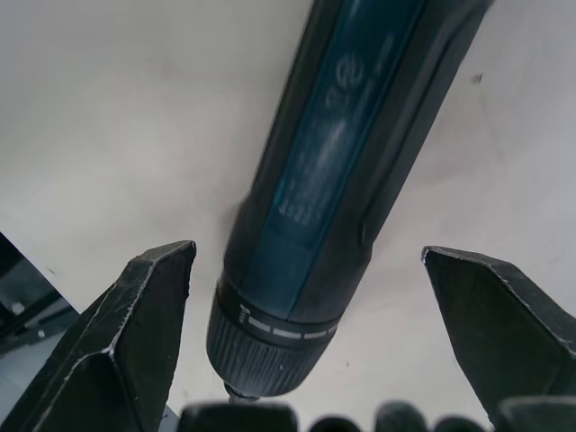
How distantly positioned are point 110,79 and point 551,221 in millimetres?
138

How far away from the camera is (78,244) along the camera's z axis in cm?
12.2

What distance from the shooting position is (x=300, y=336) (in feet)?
0.311

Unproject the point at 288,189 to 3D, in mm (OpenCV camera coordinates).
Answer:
(-1, -5, 80)

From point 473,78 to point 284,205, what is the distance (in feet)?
0.194

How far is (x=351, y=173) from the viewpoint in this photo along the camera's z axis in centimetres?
7.7

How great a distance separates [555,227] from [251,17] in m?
0.109

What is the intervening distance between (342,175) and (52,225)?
0.336 ft

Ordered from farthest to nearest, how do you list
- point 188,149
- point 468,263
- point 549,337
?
point 188,149, point 468,263, point 549,337

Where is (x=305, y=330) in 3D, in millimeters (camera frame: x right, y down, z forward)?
(3, 31, 94)

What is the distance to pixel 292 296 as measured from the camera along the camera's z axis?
8.9 cm

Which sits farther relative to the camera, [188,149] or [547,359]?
[188,149]

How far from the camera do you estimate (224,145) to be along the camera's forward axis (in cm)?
10.5

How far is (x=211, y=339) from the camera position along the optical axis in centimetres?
10.6

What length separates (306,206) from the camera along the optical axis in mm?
80

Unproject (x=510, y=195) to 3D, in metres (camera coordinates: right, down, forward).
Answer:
(0.065, -0.005, 0.106)

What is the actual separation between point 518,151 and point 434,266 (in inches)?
1.62

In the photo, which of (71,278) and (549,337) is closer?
(549,337)

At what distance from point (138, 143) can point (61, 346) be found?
0.214 ft

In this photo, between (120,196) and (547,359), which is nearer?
(547,359)

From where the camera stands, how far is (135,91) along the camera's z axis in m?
0.100

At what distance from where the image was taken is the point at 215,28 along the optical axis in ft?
0.301

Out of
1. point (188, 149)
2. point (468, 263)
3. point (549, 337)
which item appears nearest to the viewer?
point (549, 337)
